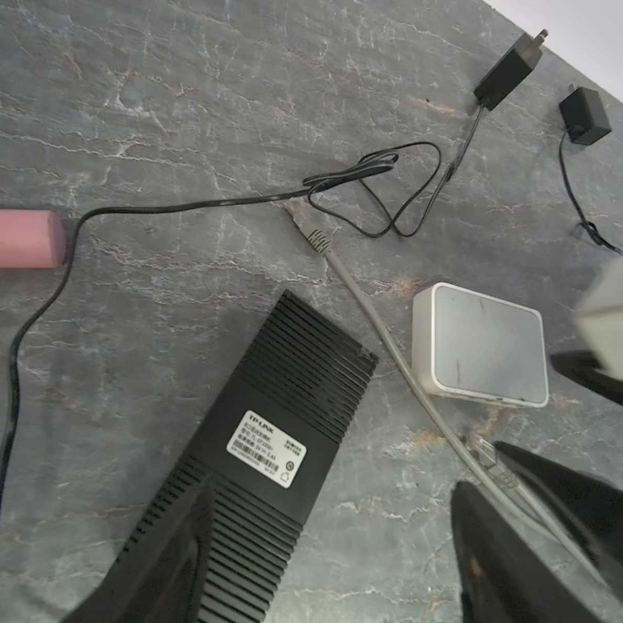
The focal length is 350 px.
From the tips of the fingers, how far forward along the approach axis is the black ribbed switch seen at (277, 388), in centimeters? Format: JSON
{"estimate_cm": 8.3}
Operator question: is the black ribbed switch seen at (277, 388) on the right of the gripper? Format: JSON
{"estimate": false}
